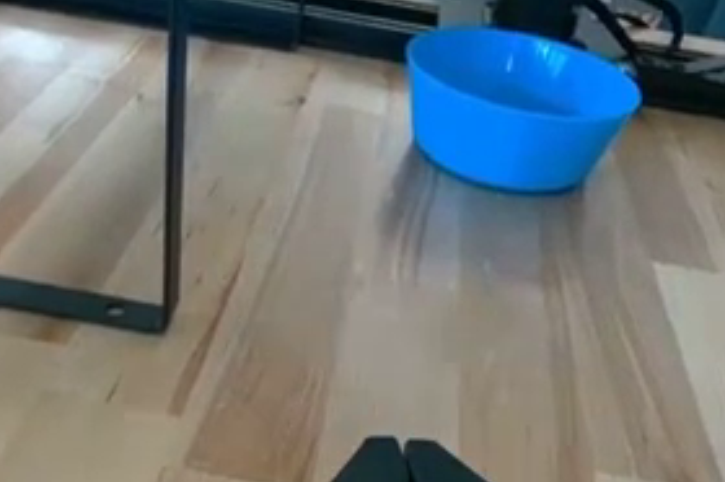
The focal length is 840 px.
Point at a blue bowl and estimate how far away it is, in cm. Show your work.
Pixel: (513, 138)
Endpoints: (414, 86), (615, 137)
Size in the image = sqrt((615 - 414)^2 + (137 - 86)^2) = 207 px
Actual size: about 10.1 cm
Depth = focal length * actual size / size in the image = 840 * 10.1 / 207 = 41.0 cm
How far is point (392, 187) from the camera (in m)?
0.407
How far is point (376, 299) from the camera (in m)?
0.330
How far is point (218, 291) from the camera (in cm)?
32.1
